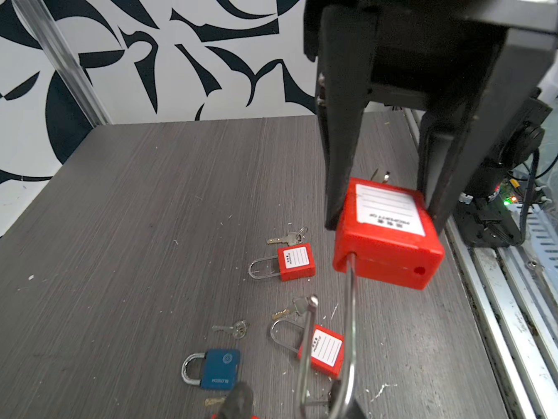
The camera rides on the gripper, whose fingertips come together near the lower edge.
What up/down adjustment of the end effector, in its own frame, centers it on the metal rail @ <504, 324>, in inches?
5.2 inches down.
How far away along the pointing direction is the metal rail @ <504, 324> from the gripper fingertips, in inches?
6.9 inches.
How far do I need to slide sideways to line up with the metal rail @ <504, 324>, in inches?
9.7 inches right.
